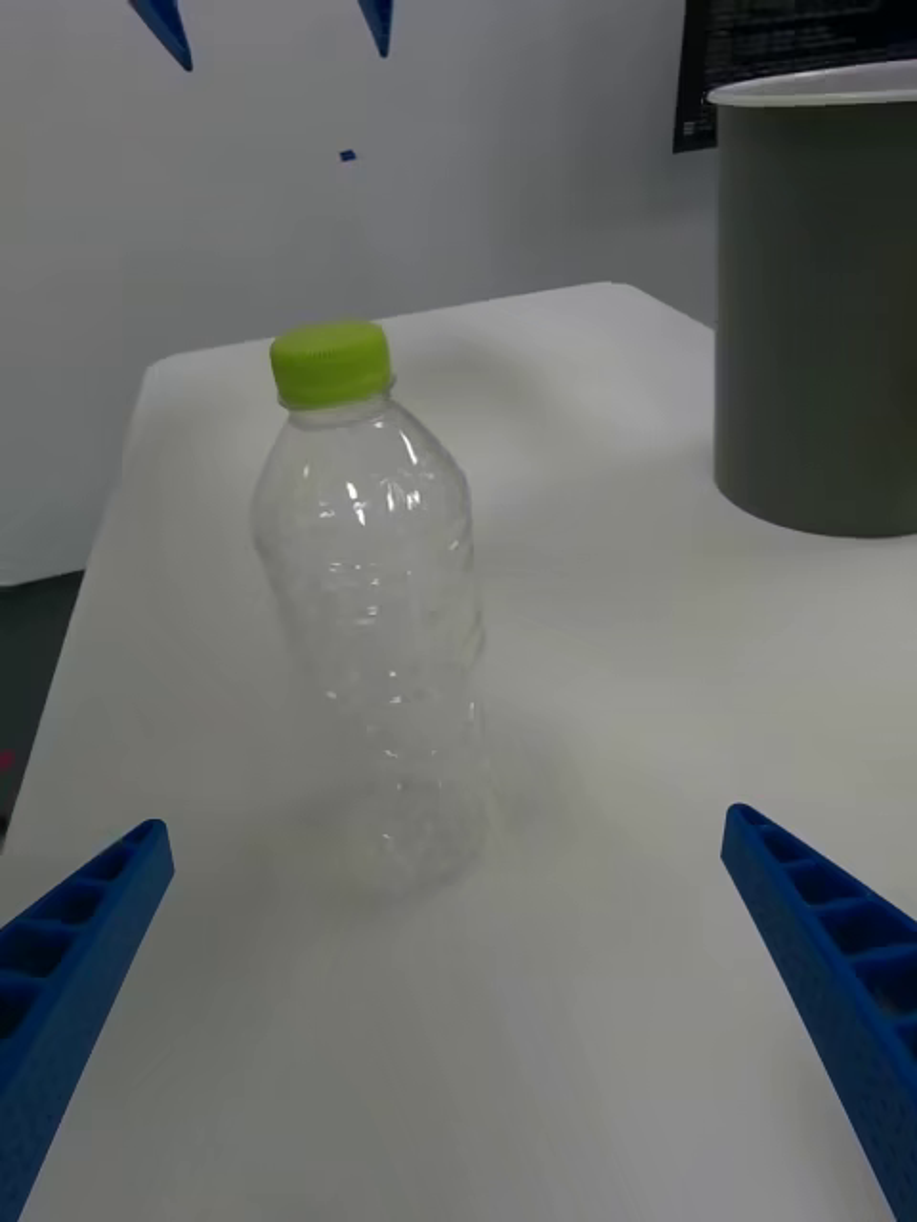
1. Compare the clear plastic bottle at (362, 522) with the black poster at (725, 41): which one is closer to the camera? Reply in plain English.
Of the clear plastic bottle at (362, 522) and the black poster at (725, 41), the camera is closer to the clear plastic bottle.
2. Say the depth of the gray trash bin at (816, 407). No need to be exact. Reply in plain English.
From the lens, the gray trash bin at (816, 407) is about 415 millimetres away.
